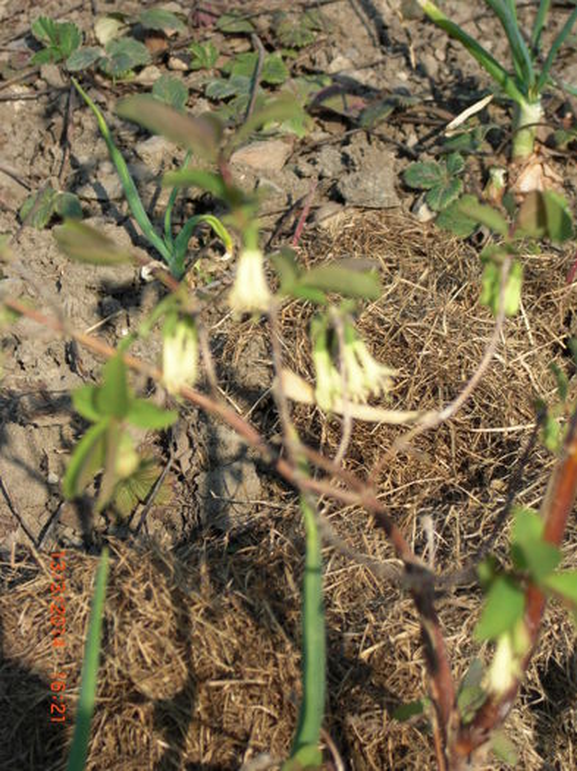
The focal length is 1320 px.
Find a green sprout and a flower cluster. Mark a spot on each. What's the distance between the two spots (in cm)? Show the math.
Green sprout: pixel (140, 215), depth ≈ 81.9 cm
Flower cluster: pixel (353, 366), depth ≈ 46.2 cm
Difference in the image plane ≈ 15.2 cm
Depth difference = 81.9 - 46.2 = 35.7 cm
Straight-line distance = √(difference in the image plane² + depth difference²) = √(15.2² + 35.7²) = 38.8 cm
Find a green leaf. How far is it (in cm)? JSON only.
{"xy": [175, 125], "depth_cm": 42.3}
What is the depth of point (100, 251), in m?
0.44
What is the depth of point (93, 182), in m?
0.91
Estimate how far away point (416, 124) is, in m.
0.98
